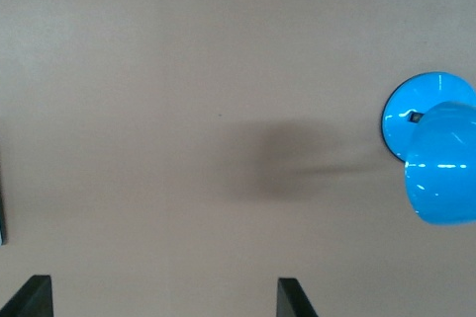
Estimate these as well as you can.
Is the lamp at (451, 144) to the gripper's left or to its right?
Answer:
right
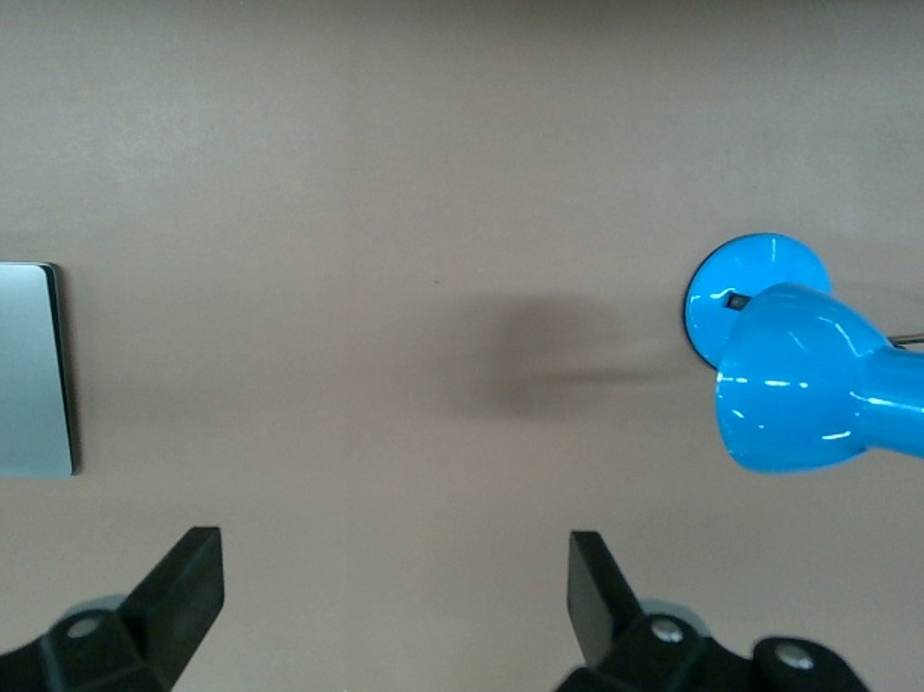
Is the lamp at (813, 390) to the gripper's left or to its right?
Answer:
right
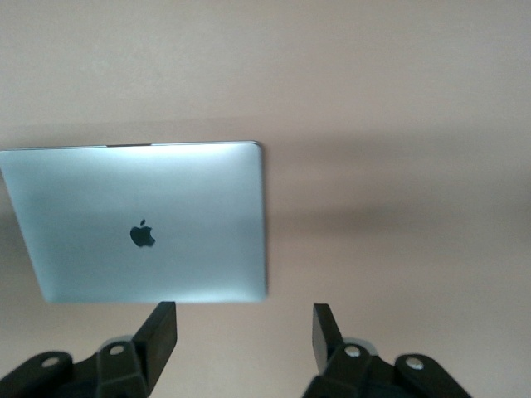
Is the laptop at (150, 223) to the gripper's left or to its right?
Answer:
left
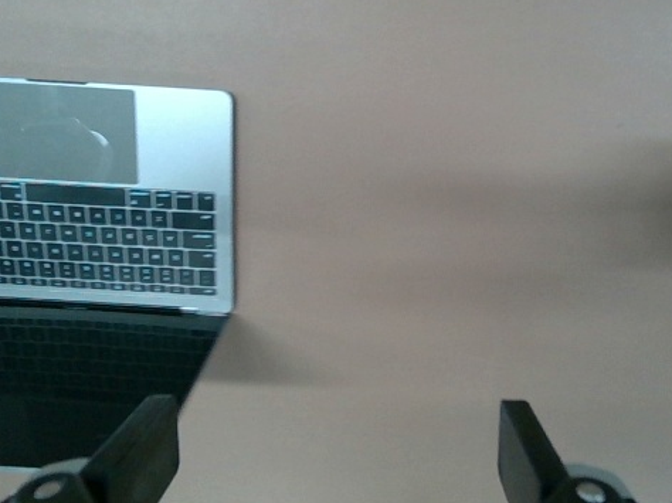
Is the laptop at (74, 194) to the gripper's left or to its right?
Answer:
left
